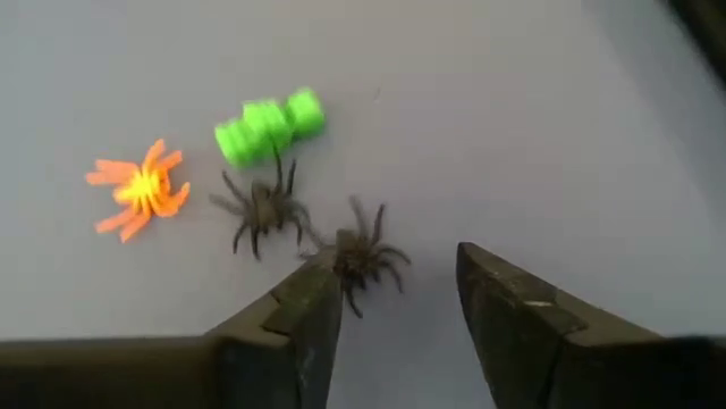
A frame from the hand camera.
Camera distance of point (535, 317)?
Roughly 2.6 inches

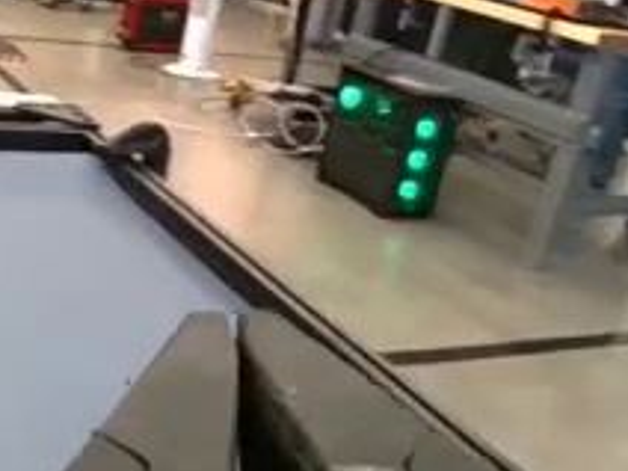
Camera distance of point (528, 173)?
Roughly 184.3 inches

